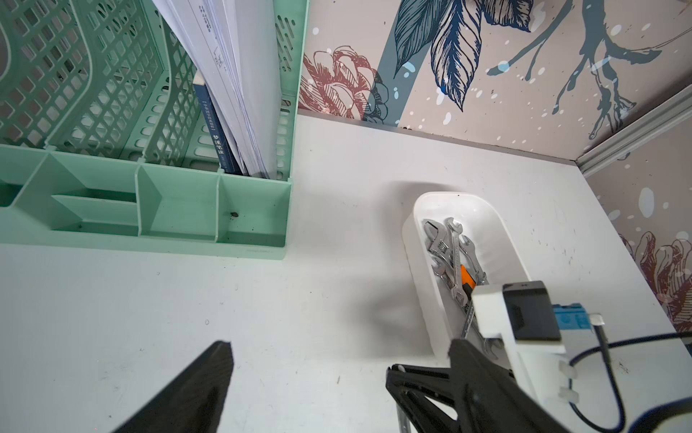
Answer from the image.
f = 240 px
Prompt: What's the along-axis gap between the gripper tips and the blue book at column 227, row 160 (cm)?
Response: Around 21.2 centimetres

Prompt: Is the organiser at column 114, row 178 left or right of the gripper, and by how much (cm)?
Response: Left: 26.4 centimetres

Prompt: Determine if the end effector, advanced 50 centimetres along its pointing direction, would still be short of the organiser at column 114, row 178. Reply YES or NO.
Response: NO

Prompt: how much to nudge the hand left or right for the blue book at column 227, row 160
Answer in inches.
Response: Left: 5.2 inches

